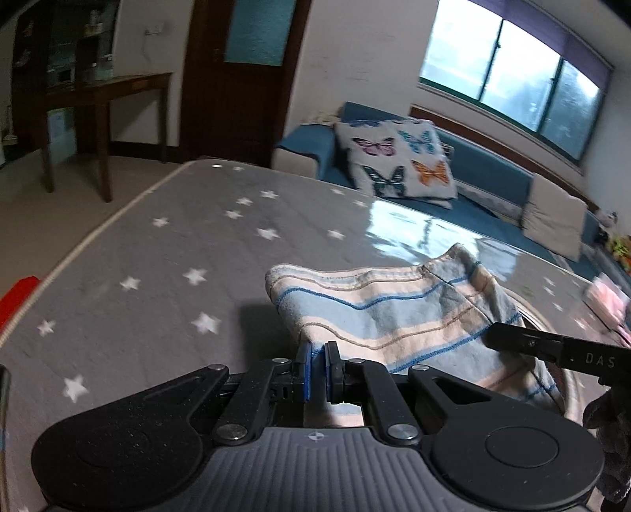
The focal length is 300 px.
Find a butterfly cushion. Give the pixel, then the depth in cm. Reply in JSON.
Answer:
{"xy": [398, 158], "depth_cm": 137.4}

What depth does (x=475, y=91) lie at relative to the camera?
191.7 centimetres

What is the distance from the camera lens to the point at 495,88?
1.840 meters

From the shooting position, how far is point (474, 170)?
1.609 meters

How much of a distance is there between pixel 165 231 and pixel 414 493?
15.65 inches

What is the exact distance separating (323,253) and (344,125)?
1.335 meters

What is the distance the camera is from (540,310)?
0.404 meters

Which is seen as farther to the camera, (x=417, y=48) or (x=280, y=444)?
(x=417, y=48)

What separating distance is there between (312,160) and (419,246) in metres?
0.813

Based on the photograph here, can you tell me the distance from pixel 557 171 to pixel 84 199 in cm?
397.0

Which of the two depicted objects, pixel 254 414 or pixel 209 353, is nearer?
pixel 254 414

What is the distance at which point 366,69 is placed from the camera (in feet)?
4.938

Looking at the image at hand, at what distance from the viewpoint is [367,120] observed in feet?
4.796

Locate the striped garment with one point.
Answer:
[398,315]

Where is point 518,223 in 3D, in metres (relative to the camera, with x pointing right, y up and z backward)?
(1.434, 0.381, -1.702)

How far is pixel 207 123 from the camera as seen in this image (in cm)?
200.2

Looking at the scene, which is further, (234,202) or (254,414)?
(234,202)

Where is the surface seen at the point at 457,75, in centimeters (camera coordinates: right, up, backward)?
(121.7, 176.2, -187.5)

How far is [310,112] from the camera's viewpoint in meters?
1.737
